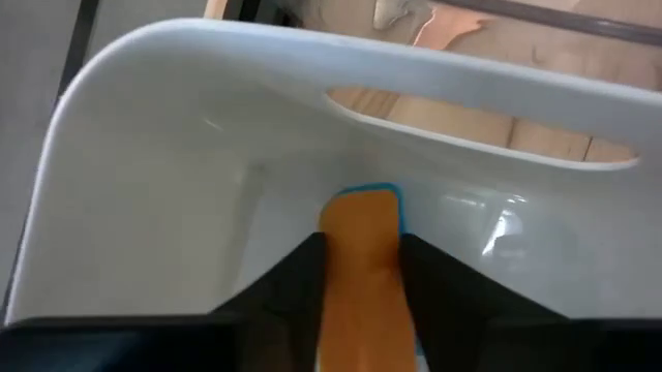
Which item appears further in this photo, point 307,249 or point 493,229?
point 493,229

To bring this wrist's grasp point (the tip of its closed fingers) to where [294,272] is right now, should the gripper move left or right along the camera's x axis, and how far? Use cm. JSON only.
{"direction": "left", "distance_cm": 1.9}

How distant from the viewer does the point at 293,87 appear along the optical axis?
7.6 centimetres

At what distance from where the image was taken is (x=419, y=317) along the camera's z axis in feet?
0.292

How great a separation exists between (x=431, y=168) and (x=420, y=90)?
0.061 metres

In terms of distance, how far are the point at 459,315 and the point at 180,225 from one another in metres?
0.078

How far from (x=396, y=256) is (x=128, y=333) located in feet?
0.250

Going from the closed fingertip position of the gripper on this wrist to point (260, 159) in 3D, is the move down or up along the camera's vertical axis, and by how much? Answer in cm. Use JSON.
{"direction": "up", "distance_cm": 3.0}

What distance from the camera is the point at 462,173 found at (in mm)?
116

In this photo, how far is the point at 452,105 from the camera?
123 millimetres

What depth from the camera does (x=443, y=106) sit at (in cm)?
12.4

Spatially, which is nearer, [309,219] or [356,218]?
[356,218]

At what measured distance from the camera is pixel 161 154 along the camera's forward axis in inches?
3.25

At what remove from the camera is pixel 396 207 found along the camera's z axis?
0.341 ft

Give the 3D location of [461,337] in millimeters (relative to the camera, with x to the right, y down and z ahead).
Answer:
(25, 30, 66)

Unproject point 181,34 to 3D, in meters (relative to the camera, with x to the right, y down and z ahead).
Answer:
(-0.026, -0.027, 0.057)

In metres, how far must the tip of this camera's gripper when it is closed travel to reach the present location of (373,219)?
0.012

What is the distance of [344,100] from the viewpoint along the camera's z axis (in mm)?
130

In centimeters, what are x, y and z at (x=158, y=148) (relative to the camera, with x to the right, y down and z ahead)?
(-4.2, -1.0, 8.1)

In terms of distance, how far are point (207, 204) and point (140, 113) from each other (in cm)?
4.2

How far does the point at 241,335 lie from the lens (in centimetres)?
3.6

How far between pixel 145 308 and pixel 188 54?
7.1 cm

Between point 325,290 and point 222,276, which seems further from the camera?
point 222,276

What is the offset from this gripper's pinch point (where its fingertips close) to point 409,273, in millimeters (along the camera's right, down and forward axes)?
(11, 5, -14)

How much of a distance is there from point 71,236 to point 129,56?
36mm
